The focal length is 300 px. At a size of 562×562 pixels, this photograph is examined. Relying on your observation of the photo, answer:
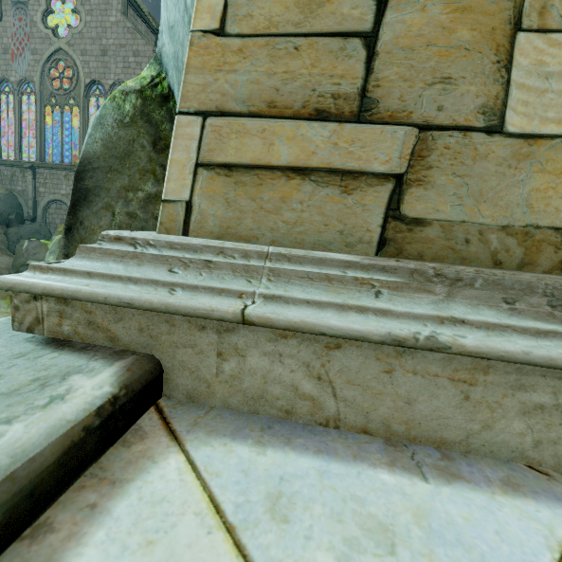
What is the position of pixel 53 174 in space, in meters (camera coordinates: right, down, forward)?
(-19.74, -9.22, 25.63)

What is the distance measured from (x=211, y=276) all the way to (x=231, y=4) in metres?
1.05

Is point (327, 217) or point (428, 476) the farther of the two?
point (327, 217)

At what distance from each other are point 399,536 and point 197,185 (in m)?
1.19

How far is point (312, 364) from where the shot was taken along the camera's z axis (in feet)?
2.88

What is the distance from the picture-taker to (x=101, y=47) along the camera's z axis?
23773mm

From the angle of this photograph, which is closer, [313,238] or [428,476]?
[428,476]

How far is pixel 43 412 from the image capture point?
2.03 feet

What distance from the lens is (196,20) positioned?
3.78 feet

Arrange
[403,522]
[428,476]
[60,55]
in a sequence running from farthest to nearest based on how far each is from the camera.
1. [60,55]
2. [428,476]
3. [403,522]

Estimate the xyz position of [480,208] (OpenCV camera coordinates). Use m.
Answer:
(0.69, -0.25, 1.06)

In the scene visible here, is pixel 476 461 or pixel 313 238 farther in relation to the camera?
pixel 313 238

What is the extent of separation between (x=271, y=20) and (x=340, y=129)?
492 mm

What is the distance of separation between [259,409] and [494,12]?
152cm

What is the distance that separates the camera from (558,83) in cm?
101

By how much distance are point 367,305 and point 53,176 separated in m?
33.1

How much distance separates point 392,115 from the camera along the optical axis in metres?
1.08

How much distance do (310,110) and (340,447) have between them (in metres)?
1.12

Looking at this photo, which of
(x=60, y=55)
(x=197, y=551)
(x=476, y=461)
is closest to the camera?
(x=197, y=551)

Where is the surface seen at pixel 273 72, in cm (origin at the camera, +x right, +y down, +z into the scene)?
(-3, -79, 113)

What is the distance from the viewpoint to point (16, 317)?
996mm

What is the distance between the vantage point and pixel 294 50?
3.65 ft

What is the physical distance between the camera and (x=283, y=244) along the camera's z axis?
3.80 ft
